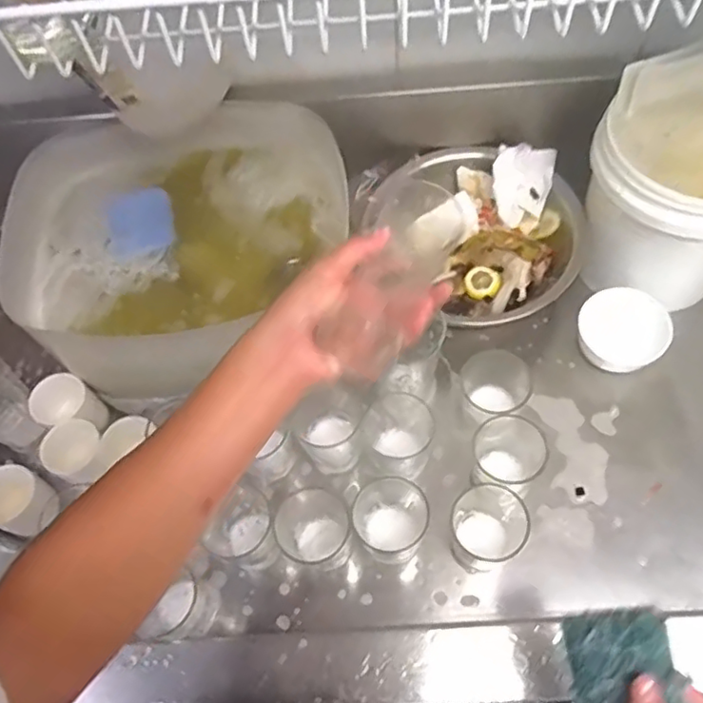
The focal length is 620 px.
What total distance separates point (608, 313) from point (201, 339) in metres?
0.480

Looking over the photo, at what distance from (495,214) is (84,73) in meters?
0.495

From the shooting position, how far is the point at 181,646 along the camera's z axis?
61.3 cm

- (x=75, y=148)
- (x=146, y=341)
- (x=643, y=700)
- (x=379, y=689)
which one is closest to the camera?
(x=643, y=700)

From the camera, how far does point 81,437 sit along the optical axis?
71.7cm

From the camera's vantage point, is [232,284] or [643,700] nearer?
[643,700]

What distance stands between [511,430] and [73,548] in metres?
0.488

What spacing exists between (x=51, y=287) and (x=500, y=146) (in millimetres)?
573

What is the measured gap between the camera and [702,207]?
0.640m

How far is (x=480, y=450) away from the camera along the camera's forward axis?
717 millimetres

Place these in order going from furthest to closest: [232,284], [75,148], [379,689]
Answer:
1. [75,148]
2. [232,284]
3. [379,689]

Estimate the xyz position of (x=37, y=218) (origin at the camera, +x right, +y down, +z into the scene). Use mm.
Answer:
(-374, -155, 772)

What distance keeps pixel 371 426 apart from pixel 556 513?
231 mm

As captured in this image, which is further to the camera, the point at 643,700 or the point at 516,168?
the point at 516,168

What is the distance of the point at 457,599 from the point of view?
64.5cm

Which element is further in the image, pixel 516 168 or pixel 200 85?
pixel 516 168

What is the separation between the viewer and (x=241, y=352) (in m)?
0.460

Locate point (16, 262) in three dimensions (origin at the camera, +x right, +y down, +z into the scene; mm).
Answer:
(-367, -94, 706)

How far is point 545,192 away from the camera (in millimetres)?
801

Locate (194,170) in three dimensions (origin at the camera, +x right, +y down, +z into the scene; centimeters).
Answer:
(-19.9, -22.6, 82.3)

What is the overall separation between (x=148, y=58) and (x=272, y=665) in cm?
61.1

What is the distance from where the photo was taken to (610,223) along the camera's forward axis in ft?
2.451

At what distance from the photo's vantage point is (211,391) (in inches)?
17.80
